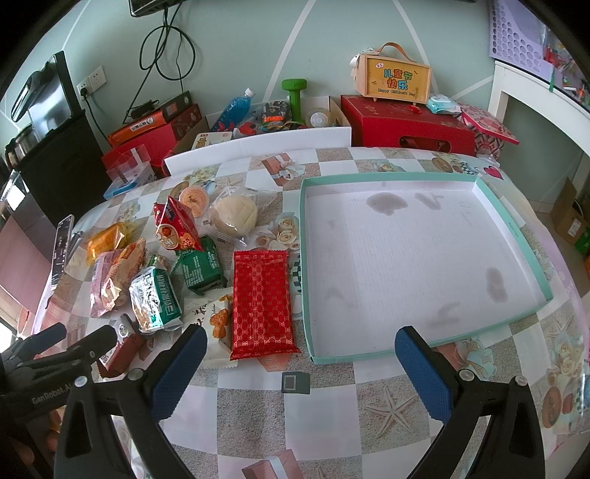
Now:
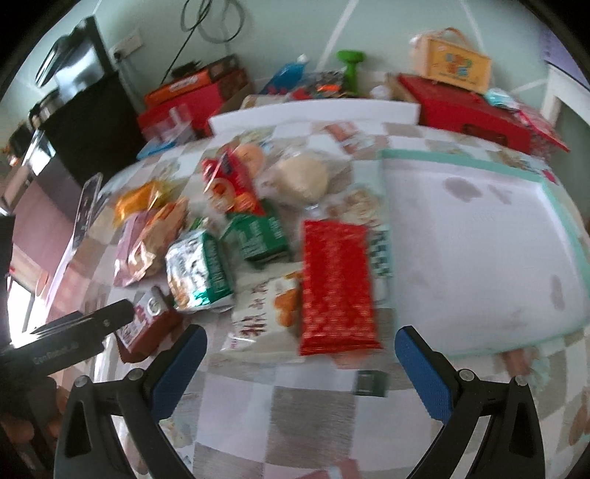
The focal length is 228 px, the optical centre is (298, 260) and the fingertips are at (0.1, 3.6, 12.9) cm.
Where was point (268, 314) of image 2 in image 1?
[207, 330]
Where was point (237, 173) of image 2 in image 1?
[178, 217]
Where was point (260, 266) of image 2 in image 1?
[202, 292]
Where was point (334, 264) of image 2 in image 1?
[257, 286]
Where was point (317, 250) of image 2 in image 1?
[244, 275]
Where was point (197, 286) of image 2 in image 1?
[153, 311]
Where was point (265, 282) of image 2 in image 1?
[205, 304]
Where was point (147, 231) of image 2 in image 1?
[114, 269]
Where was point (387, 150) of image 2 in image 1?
[311, 179]
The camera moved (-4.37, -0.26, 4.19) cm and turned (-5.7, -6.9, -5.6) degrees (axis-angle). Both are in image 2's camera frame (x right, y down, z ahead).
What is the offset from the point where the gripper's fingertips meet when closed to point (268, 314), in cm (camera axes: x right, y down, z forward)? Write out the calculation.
In image 1: (207, 330)
Lens distortion: too large to triangulate
Estimated depth ~ 16.2 cm
Right of the camera ~ -2.2 cm
Down from the camera ~ 4.0 cm
From the fingertips = (right, down, depth) - fingertips = (-2.2, 4.0, 16.2) - (0.1, 3.6, 12.9) = (-2.3, 0.4, 3.3) cm
Between the fingers? no
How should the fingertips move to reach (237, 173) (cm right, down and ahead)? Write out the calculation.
In image 1: (178, 217)
Lens distortion: too large to triangulate
Estimated depth ~ 18.9 cm
Right of the camera ~ -5.5 cm
Down from the camera ~ -7.8 cm
From the fingertips = (right, down, depth) - fingertips = (-5.5, -7.8, 18.9) - (0.1, 3.6, 12.9) = (-5.6, -11.4, 6.0) cm
Between the fingers? no
